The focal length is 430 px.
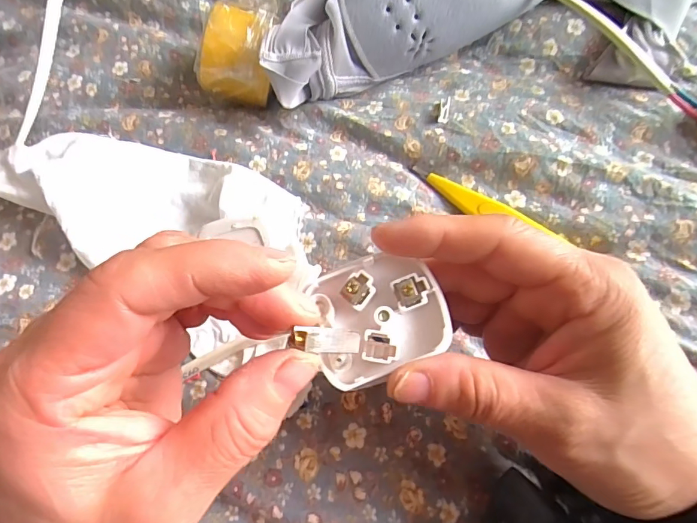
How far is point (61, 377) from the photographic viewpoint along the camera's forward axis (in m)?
0.102

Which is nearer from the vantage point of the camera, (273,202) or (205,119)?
(273,202)

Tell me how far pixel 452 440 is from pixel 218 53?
274 millimetres

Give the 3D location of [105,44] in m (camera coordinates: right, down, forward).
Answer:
(-0.194, -0.173, 0.344)

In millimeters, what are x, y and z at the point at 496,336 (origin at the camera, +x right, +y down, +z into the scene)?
(64, 33, 188)

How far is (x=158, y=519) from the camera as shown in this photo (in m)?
0.114

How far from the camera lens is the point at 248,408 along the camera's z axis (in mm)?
121

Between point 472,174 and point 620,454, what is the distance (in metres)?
0.187

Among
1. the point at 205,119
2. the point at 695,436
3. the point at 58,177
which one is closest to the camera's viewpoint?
the point at 695,436

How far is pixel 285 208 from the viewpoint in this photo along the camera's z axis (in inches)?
10.71

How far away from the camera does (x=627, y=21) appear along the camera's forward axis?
0.296 m

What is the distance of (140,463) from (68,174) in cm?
21.9

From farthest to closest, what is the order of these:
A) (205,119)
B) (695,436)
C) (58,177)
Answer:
(205,119) → (58,177) → (695,436)

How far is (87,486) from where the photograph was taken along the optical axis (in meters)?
0.111

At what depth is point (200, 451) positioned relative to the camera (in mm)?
118

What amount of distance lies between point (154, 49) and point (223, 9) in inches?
3.77

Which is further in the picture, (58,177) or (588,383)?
(58,177)

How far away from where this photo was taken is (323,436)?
0.693 ft

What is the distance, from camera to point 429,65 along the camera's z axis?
1.063 feet

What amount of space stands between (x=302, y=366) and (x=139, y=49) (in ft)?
1.089

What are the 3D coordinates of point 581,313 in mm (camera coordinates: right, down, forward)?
(75, 17, 141)

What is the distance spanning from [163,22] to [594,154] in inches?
13.64

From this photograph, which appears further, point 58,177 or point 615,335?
point 58,177
